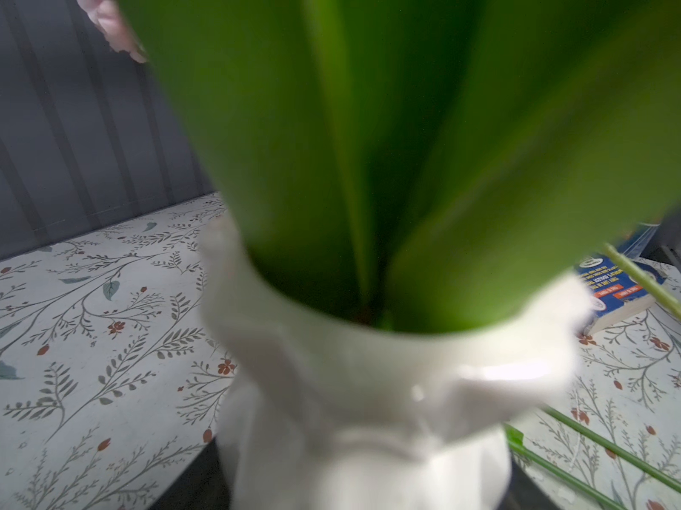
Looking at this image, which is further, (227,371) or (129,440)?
(227,371)

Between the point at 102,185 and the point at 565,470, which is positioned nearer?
the point at 565,470

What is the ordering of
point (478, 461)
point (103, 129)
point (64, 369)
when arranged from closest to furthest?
point (478, 461), point (64, 369), point (103, 129)

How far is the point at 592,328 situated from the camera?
276mm

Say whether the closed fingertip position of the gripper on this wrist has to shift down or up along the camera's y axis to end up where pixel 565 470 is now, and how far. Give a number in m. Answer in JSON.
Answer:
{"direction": "down", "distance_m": 0.083}

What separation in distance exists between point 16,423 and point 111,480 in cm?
8.3

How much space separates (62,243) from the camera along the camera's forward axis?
0.361 metres

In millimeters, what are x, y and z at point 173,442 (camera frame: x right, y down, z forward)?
(-106, 112, 187)

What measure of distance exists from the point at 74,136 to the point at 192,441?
400mm

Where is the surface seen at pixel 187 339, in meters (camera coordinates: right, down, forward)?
(-0.132, 0.069, 0.254)

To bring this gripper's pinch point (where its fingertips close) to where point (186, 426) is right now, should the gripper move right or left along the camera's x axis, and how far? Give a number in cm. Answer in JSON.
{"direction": "left", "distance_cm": 10.6}

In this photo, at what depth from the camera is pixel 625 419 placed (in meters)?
0.213

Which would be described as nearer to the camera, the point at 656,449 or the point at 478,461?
the point at 478,461

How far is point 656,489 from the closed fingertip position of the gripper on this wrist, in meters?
0.232

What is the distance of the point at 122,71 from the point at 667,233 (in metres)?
0.855

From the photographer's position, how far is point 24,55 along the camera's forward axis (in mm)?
324

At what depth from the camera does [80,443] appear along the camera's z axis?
184 mm

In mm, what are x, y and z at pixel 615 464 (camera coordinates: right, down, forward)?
(186, 133, 186)

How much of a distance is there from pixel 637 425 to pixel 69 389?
421 mm

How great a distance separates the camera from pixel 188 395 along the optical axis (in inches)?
8.37

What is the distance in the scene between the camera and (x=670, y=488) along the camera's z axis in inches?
6.96

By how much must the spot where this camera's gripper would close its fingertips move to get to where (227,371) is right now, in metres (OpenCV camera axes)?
(-0.092, 0.036, 0.135)

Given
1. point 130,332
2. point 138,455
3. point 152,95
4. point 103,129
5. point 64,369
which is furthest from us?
point 152,95

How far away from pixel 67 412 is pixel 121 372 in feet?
0.111

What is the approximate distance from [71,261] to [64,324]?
0.107 metres

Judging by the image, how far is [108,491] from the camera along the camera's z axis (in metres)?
0.165

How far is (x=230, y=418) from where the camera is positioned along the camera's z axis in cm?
6.7
